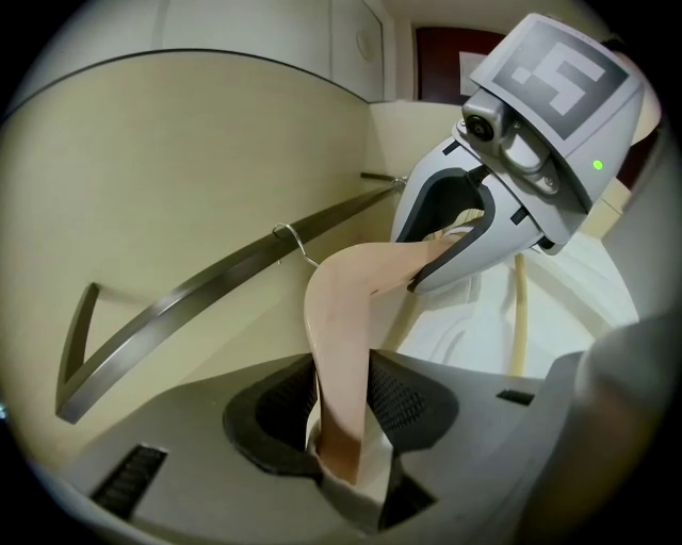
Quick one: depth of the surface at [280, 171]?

305 millimeters

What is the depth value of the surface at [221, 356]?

295 millimeters

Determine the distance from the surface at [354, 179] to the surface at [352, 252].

548 millimeters

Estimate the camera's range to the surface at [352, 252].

107 millimeters

